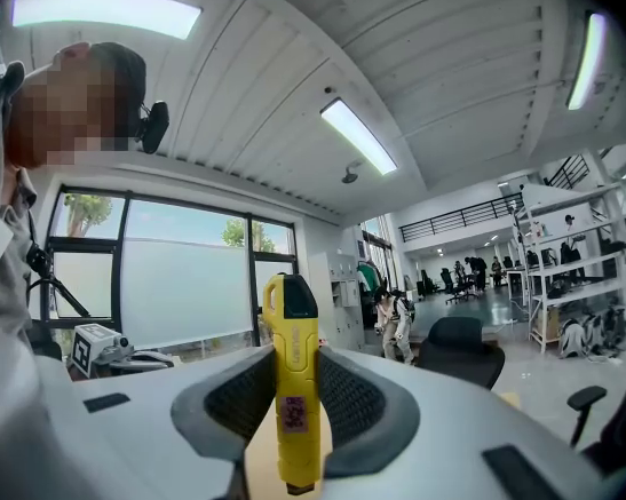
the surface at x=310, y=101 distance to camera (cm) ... 133.2
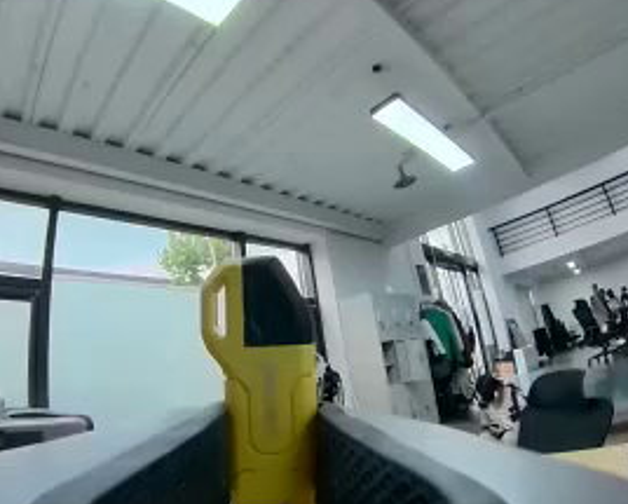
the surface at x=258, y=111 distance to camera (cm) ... 225.7
